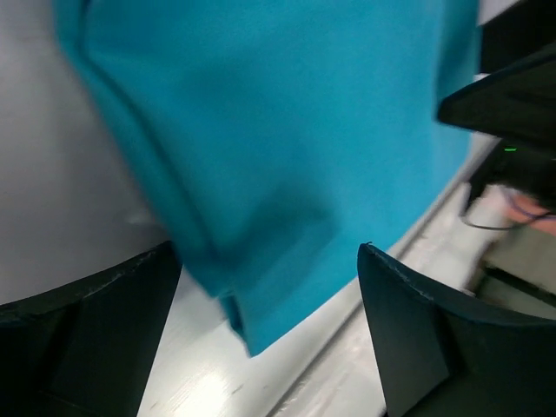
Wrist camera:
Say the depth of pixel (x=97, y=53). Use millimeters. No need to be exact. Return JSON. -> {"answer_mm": 88}
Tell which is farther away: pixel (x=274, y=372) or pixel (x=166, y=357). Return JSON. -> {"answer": "pixel (x=274, y=372)"}
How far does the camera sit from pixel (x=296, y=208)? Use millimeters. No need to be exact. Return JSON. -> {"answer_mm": 158}
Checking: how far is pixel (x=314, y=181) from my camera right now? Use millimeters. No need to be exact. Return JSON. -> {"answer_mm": 159}
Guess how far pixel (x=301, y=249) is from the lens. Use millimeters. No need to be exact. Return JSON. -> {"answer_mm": 169}
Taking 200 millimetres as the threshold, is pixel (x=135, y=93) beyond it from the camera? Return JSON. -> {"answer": false}
